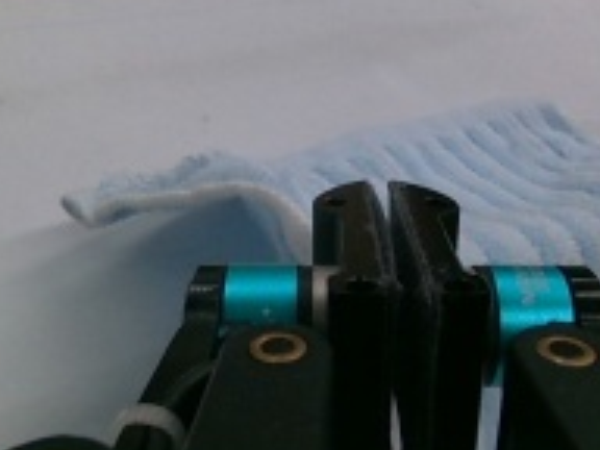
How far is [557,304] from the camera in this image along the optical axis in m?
0.08

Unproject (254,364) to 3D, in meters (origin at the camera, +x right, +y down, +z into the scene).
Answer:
(-0.004, 0.014, 0.068)

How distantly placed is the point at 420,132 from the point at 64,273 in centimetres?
15.8

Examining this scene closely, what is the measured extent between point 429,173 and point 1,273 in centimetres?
15.5

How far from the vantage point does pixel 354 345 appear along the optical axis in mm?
79

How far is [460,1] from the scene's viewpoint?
0.41 meters

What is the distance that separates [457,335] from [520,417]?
1.1 centimetres

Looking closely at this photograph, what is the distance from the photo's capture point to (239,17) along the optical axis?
311mm

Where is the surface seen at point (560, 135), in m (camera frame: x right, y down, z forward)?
(0.120, -0.041, 0.308)

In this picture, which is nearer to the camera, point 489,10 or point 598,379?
point 598,379

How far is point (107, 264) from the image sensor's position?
19.7 centimetres

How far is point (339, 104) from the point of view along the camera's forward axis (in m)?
0.29

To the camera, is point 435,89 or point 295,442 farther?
point 435,89

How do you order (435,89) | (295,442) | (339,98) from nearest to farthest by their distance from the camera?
(295,442), (339,98), (435,89)

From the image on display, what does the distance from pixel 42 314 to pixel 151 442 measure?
5.00 inches

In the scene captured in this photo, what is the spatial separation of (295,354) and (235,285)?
0.02 metres

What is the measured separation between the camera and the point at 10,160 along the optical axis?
211 mm

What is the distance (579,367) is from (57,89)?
21.5cm

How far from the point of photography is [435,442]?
0.08 meters

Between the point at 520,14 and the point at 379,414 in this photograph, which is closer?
the point at 379,414

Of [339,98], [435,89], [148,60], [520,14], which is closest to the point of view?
[148,60]

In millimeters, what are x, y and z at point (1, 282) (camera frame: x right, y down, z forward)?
(-79, 15, 182)

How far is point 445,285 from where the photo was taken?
3.04 inches
